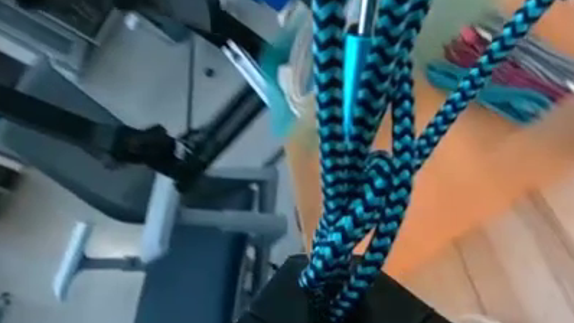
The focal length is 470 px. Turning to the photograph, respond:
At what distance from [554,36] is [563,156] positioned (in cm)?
11.6

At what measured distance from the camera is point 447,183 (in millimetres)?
388

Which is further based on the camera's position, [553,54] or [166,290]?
[166,290]

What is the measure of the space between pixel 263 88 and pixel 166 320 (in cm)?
86.2

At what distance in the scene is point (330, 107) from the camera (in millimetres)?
74

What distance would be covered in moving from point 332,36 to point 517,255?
30.7 cm

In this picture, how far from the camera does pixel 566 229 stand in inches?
11.98

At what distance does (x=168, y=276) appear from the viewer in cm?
131.1

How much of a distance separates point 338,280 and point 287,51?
1.797 feet

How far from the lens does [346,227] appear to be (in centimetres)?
7.9

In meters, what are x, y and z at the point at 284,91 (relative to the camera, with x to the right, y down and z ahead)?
(-0.003, -0.085, 0.581)

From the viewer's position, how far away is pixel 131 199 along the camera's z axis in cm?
131.8

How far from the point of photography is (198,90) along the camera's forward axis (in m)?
3.19

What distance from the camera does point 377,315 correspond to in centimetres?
7.2

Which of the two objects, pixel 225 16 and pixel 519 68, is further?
pixel 225 16

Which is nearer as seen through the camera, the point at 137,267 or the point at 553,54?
the point at 553,54

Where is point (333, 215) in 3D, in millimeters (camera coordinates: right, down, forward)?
(8, 9, 80)

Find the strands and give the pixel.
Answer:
[356, 147]
